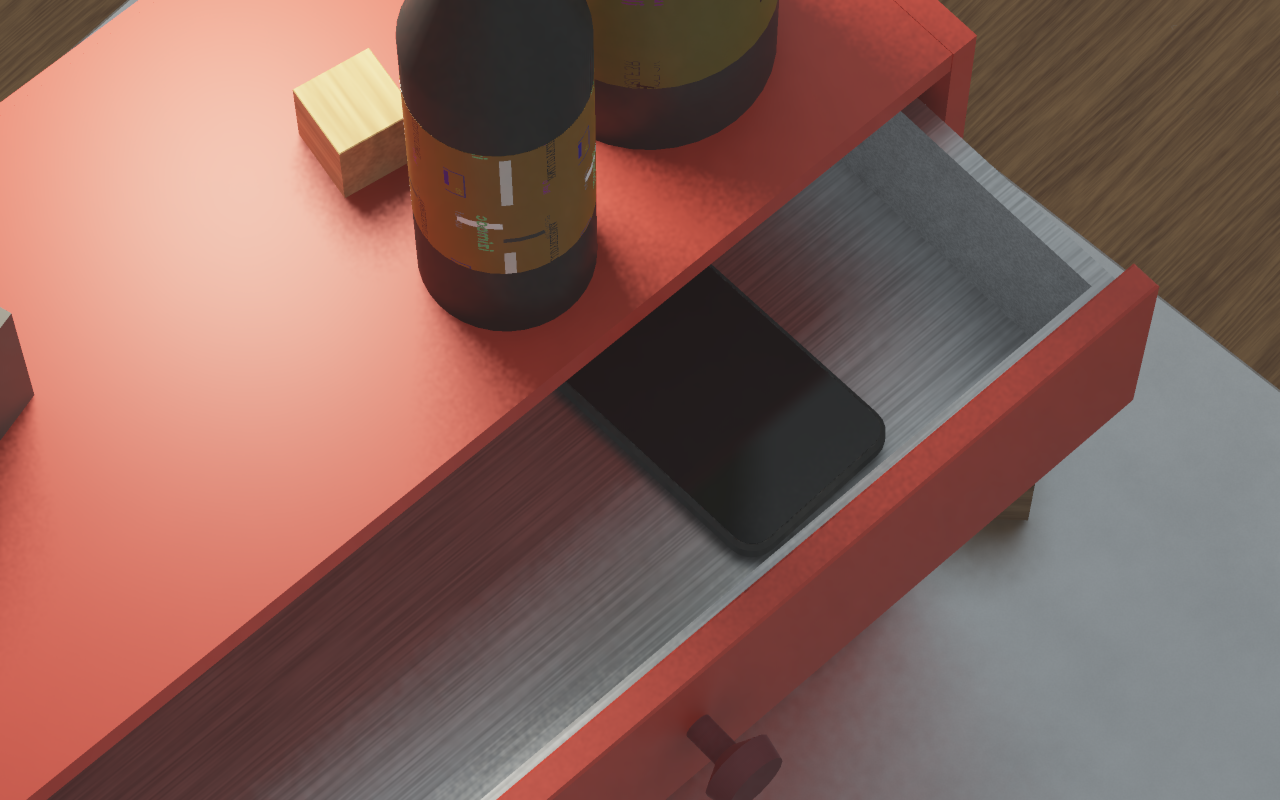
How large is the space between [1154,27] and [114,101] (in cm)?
160.6

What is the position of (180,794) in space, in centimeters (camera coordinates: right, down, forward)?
(-15.4, 13.3, 142.8)

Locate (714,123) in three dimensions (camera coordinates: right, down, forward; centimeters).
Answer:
(2.5, -9.3, 142.4)

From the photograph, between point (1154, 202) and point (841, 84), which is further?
point (1154, 202)

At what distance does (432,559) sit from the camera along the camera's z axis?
1467 mm

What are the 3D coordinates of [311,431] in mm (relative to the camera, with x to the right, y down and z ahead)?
(-107, 10, 1381)

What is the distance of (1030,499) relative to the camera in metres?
1.803

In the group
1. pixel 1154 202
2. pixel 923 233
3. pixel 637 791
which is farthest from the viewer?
pixel 1154 202

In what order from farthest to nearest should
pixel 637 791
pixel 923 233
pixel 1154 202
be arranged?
pixel 1154 202, pixel 923 233, pixel 637 791

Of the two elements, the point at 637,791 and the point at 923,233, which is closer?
the point at 637,791

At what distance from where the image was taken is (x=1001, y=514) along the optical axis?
1.817m

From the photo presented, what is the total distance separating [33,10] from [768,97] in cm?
159.0

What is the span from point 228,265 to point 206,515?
92 millimetres

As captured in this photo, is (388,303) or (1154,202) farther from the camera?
(1154,202)

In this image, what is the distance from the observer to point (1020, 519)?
1.821 m

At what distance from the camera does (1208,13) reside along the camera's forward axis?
2.948 meters

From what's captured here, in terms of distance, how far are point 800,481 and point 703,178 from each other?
4.66 inches

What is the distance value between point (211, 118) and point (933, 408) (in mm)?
273

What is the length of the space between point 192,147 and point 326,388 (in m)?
0.103

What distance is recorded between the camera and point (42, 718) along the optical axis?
1.336 meters

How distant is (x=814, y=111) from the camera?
1.435m

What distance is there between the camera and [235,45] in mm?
1447

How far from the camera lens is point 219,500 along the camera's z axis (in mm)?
1370
